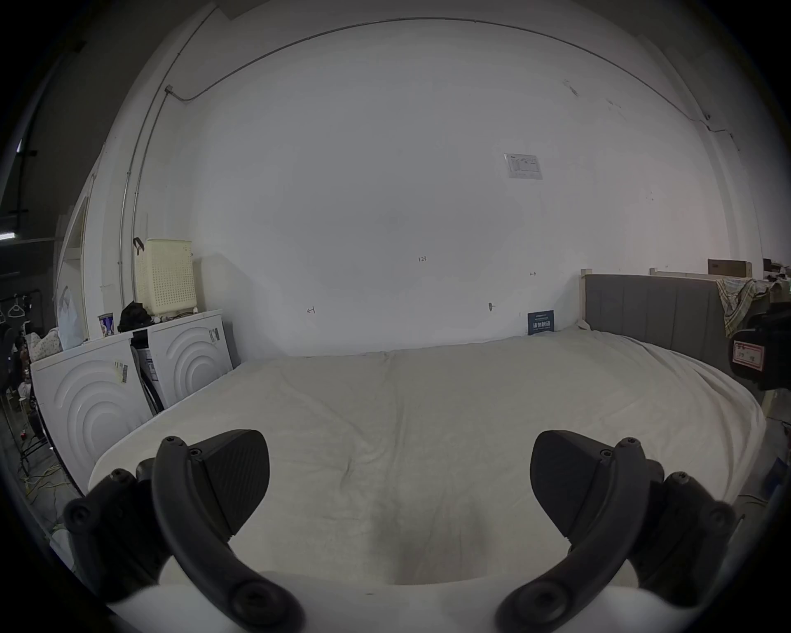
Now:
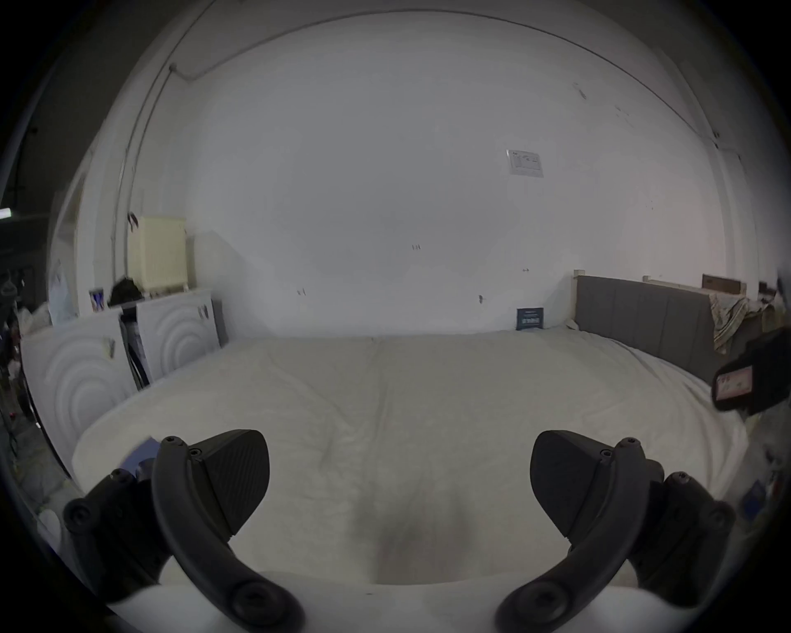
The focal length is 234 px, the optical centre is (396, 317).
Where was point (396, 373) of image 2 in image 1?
[410, 387]
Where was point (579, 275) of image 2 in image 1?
[586, 274]
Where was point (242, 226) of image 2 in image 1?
[247, 248]
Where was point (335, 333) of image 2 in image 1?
[347, 350]
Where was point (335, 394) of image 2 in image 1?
[351, 412]
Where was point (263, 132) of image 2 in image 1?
[263, 153]
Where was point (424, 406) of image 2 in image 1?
[441, 419]
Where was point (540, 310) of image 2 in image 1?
[550, 313]
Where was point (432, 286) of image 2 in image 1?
[441, 297]
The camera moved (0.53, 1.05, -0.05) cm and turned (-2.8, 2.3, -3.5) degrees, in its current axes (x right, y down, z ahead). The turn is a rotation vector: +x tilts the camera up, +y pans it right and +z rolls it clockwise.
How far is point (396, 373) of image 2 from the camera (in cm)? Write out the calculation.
Match in image 1: (410, 387)
Lens distortion: small
Without the rotation = (410, 387) rotated by (2.8, -2.3, 3.5) degrees = (397, 375)
Disparity in y = 375 − 373 = 2 px, too small to triangulate
Estimated depth ≈ 75.8 cm
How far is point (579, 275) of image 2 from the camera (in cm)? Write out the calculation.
Match in image 1: (586, 274)
Lens distortion: too large to triangulate
Estimated depth ≈ 103.4 cm
